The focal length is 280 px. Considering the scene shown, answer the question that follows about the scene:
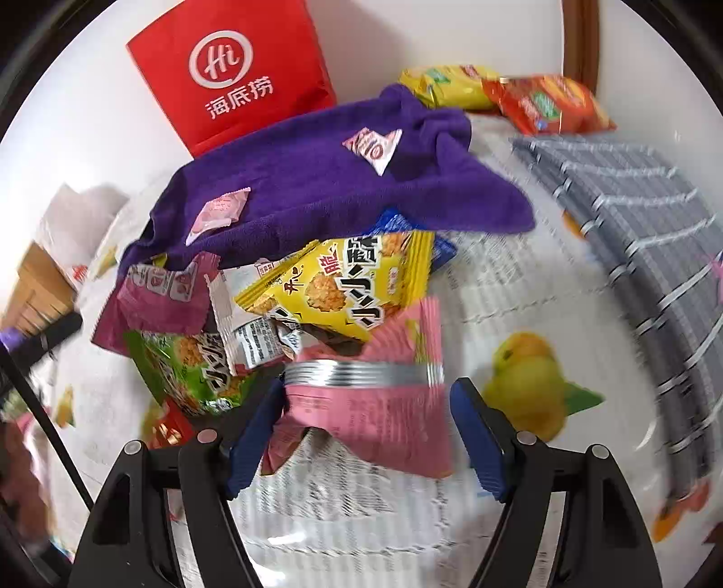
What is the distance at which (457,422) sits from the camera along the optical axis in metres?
0.101

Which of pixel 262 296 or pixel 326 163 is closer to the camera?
pixel 262 296

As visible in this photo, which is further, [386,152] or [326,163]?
[326,163]

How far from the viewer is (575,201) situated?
0.533ft

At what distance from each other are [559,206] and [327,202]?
0.190m

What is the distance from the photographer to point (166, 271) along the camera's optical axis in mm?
148

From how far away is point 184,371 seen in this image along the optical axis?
0.121m

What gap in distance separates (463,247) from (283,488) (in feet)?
0.615

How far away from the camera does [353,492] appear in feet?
0.385

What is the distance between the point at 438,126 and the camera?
0.666 feet

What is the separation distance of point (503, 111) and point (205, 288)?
368 millimetres

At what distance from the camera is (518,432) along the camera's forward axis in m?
0.072

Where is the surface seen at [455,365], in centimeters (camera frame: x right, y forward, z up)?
(4.8, 14.3, -3.1)

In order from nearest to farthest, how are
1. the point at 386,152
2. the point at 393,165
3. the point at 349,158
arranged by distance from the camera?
the point at 386,152, the point at 393,165, the point at 349,158

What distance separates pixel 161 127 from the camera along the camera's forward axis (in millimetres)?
326

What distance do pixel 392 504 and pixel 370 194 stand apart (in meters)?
0.180

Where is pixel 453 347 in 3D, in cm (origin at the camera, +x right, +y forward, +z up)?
(4.8, 14.8, -2.2)

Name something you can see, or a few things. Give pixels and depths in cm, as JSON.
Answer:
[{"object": "pink packet", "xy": [384, 420], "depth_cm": 9.8}]
